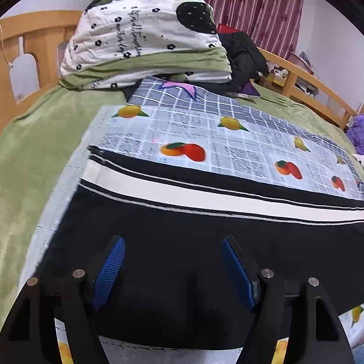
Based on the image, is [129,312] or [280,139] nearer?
[129,312]

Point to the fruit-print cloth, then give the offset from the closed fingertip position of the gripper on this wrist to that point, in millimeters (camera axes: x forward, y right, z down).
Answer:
(231, 146), offset (224, 113, -121)

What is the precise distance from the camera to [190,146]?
32.6 cm

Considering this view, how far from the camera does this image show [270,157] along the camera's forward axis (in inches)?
13.90

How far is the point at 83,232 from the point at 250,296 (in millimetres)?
190

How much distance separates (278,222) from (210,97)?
438 millimetres

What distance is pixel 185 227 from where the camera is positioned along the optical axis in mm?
204

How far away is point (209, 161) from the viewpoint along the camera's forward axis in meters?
0.306

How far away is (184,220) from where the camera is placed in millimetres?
211

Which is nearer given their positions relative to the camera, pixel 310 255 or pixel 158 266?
pixel 158 266

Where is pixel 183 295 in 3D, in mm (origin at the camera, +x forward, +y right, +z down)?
(150, 4, 117)

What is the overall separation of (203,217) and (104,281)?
164 millimetres

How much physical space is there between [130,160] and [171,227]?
12.5 cm

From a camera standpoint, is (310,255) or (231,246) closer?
(231,246)

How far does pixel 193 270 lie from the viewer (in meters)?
0.171

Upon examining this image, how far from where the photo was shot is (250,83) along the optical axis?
0.608 meters

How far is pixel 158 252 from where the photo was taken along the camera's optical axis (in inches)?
7.07

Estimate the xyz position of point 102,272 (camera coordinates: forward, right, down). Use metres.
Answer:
(0.070, -0.039, 0.044)
